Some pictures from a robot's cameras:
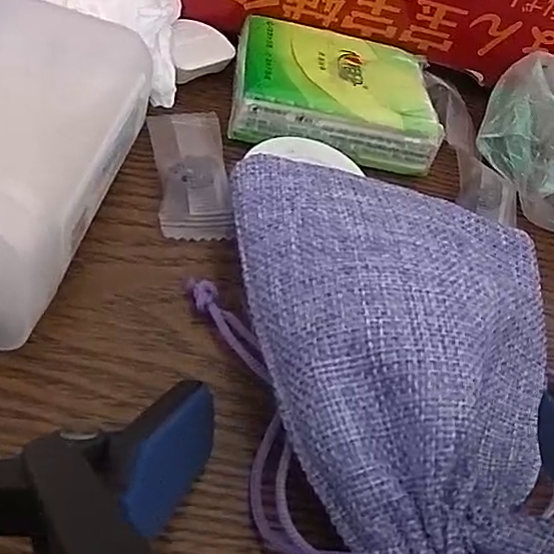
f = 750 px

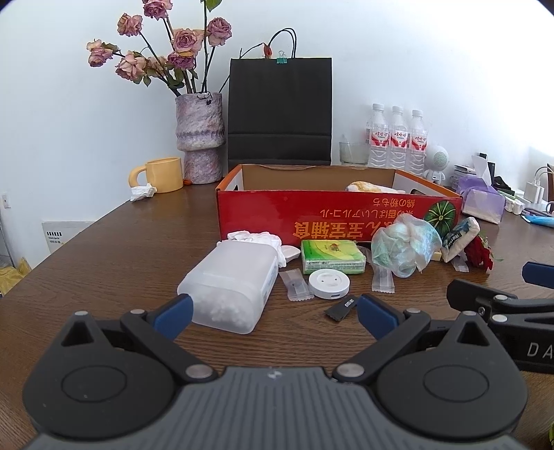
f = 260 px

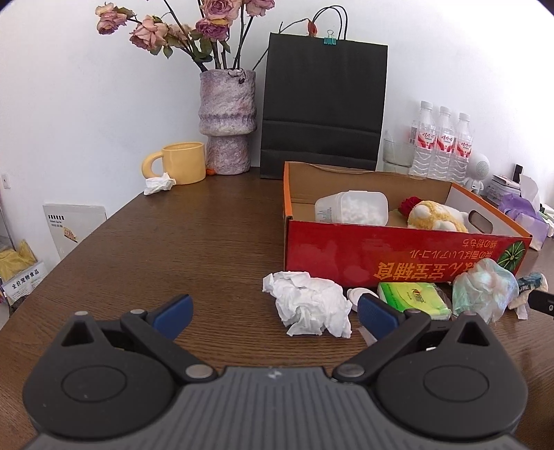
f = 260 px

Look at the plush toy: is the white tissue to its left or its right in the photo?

Left

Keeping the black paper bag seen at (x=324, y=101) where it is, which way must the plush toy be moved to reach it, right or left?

Left

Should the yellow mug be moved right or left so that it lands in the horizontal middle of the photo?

Right

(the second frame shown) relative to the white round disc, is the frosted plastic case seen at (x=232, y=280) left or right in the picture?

Left

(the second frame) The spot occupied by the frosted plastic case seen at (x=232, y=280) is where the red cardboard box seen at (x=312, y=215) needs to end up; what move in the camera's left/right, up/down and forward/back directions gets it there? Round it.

0.07 m to the left, 0.06 m down, 0.10 m back

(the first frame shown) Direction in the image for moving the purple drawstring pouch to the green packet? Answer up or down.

Up

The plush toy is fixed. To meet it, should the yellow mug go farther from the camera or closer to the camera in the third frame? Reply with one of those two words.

Closer

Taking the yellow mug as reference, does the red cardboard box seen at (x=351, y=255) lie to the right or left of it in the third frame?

Right

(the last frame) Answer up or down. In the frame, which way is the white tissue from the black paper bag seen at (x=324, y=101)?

Down

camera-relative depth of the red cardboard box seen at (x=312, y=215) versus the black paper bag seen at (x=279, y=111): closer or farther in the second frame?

Closer

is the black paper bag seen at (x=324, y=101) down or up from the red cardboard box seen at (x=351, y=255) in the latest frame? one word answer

Up

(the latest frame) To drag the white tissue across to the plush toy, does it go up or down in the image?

Up

